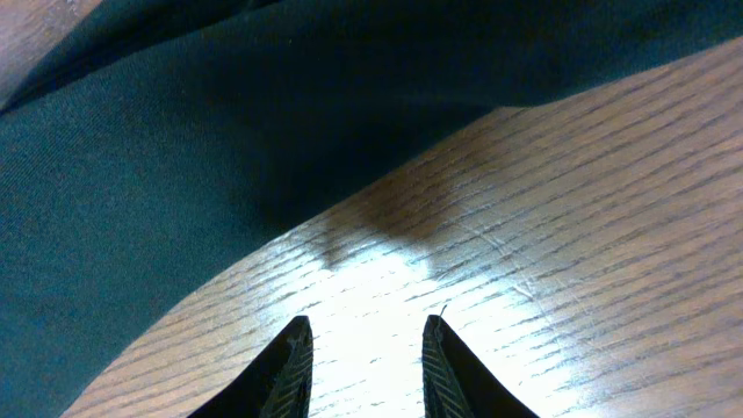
[request] To aim at the dark fabric at pixel (213, 114), where should the TCP go, across and up or down, in mm? Return JSON. Use signs: + is right and up.
[reply] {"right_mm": -41, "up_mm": 52}
[request] how far do the fingers have to go forward to get to the dark fabric at pixel (213, 114)
Give it in mm. Return JSON.
[reply] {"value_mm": 28}
